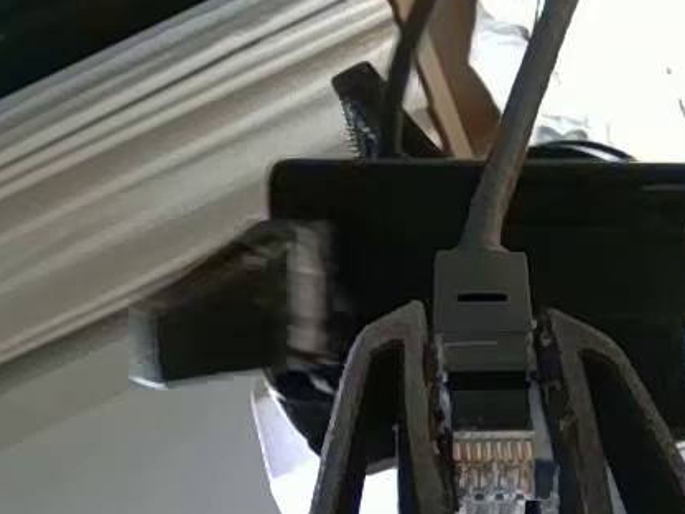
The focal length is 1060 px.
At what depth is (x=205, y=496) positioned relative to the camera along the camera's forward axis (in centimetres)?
255.3

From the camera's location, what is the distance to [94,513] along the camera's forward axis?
2638mm

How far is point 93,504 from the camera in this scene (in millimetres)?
2659

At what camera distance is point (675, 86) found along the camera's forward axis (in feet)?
6.828

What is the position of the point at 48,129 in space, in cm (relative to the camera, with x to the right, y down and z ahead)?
(-66.4, -28.2, 250.8)

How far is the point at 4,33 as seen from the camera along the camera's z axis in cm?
266.5

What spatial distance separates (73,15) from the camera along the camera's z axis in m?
2.668

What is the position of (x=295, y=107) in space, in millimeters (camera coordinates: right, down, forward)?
(-107, -341, 2566)

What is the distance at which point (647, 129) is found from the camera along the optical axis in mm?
2188

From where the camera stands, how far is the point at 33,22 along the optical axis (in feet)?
8.739

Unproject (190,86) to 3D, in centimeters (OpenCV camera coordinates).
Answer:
(-34.1, -37.7, 249.3)

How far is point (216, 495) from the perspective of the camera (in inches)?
100.01
